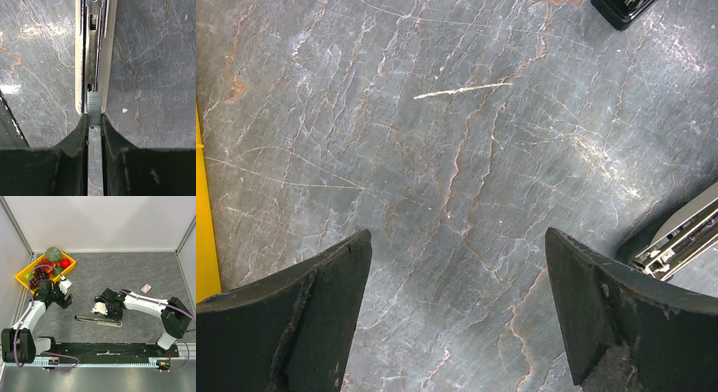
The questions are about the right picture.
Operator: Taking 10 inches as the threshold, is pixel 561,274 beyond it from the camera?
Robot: No.
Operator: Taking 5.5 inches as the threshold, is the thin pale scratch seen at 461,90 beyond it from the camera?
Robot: Yes.
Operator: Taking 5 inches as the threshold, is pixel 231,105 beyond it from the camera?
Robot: Yes.
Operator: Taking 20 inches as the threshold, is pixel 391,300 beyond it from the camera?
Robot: No.
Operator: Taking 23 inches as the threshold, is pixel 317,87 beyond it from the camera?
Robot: No.
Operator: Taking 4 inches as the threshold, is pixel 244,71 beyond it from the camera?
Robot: Yes.
